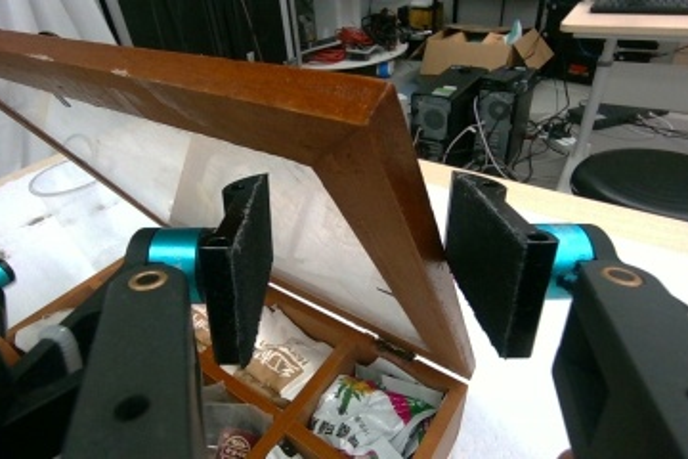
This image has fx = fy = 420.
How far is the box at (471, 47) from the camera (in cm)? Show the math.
Real size ~ 67.5 cm
Endpoints: (425, 50), (546, 43)
Size in the image = sqrt((546 - 425)**2 + (50 - 43)**2) = 121 px
Depth = focal length * real size / size in the image = 420 * 67.5 / 121 = 234.3 cm
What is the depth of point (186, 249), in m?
0.085
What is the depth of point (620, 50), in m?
2.232
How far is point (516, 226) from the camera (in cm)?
8.2
